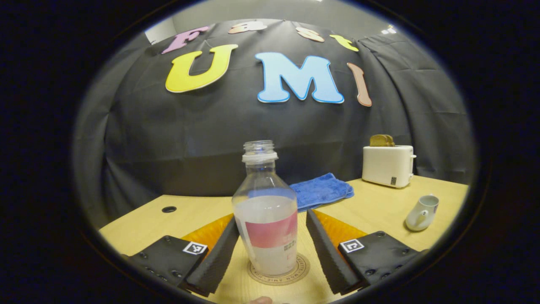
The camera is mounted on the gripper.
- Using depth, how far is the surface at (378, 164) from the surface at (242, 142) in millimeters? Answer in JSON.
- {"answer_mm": 540}
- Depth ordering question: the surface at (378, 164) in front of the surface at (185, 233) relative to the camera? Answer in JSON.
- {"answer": false}
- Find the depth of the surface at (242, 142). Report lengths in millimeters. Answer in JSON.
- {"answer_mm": 465}
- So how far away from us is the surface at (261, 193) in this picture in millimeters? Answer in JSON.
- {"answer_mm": 110}
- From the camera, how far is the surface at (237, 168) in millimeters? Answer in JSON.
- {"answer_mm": 476}
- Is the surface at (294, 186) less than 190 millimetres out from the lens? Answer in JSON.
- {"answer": false}
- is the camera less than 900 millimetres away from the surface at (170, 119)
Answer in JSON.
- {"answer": true}
